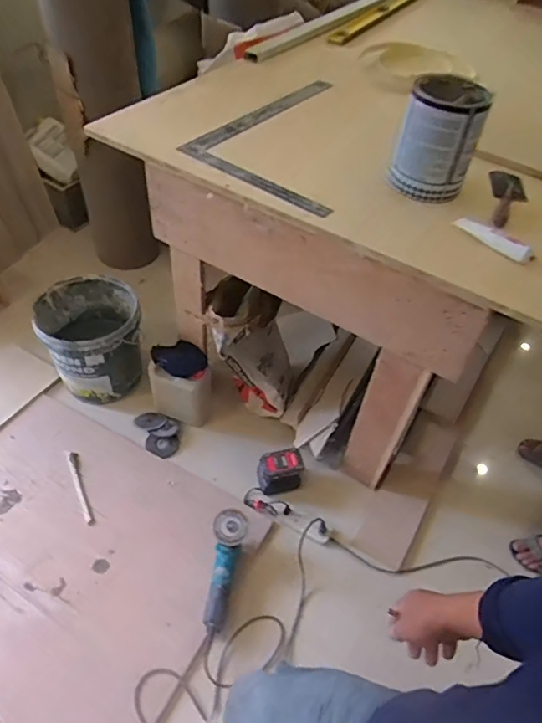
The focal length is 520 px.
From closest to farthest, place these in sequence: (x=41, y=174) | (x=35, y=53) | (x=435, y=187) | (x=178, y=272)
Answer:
(x=435, y=187)
(x=178, y=272)
(x=35, y=53)
(x=41, y=174)

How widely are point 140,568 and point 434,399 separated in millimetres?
1032

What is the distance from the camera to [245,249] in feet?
3.967

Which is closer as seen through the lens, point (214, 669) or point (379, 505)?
point (214, 669)

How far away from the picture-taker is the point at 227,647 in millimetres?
1274

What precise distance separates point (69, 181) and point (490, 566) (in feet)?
7.148

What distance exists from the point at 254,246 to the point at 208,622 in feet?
3.011

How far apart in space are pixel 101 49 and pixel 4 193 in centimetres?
83.0

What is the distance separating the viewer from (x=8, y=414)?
1.787 metres

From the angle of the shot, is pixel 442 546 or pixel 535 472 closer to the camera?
pixel 442 546

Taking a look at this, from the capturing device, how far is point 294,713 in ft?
2.066

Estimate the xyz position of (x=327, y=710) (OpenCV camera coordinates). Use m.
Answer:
(0.064, 0.396, 0.596)

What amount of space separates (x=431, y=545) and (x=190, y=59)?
2.410 m

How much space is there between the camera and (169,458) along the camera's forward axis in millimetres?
1641

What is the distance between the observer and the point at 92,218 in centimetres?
210.1

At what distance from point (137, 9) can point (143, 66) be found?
222 mm

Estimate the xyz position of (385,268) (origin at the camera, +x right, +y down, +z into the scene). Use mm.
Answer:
(218, -178, 1002)

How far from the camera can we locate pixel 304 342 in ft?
6.236

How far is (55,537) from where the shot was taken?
1.450 metres

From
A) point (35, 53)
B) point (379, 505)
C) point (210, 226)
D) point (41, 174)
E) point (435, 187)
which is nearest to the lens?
point (435, 187)

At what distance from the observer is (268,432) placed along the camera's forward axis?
171.5 centimetres

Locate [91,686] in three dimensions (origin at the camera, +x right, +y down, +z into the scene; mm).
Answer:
(-417, 755, 1217)

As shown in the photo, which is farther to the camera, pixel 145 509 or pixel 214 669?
pixel 145 509
